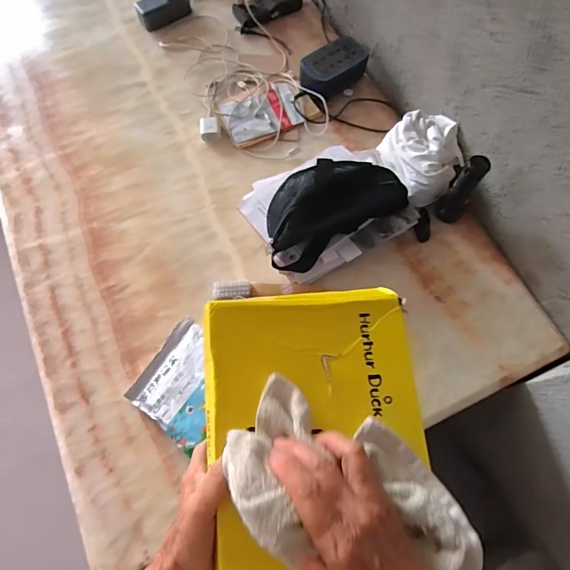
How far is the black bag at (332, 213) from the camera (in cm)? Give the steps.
Edge pixels: (271, 264), (401, 181)
Physical size ≈ 29.0 cm
Size in the image = √((401 − 271)² + (264 − 181)²) = 154 px
Focal length ≈ 410 px
Depth = focal length × physical size / size in the image = 410 × 29.0 / 154 = 77.2 cm
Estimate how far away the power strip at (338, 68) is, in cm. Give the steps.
Edge pixels: (302, 87), (365, 48)
Physical size ≈ 16.6 cm
Size in the image = √((365 − 302)² + (87 − 48)²) = 74 px
Depth = focal length × physical size / size in the image = 410 × 16.6 / 74 = 92.0 cm
